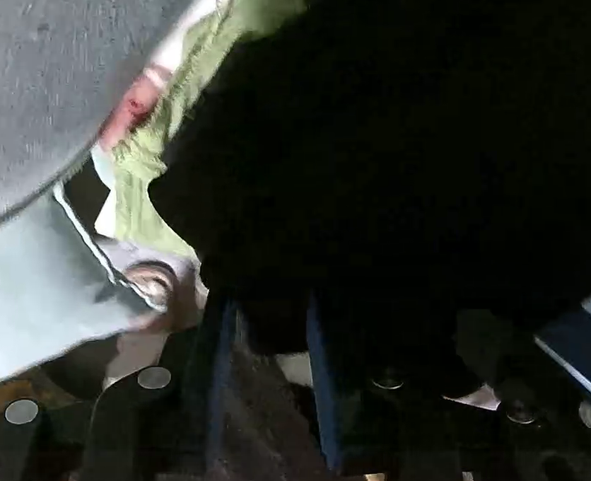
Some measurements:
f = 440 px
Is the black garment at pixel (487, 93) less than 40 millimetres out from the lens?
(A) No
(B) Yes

(A)

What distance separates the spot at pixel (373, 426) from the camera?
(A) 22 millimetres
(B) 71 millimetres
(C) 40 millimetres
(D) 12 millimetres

(B)

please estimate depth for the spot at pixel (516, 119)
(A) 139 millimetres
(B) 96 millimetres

(B)

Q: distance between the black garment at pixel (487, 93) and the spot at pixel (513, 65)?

10 millimetres.

